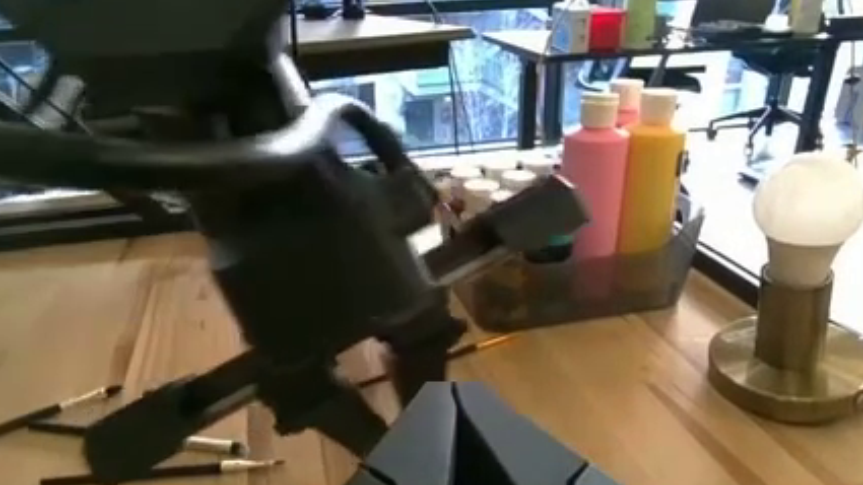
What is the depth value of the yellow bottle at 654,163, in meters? About 0.504 m.
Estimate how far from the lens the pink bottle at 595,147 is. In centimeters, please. Looks like 49.4 cm.
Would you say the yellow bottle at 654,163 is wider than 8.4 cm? nope
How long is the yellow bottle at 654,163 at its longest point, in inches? Roughly 4.9 in.
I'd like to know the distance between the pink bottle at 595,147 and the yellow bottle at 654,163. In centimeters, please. About 5.0 cm, straight-line.
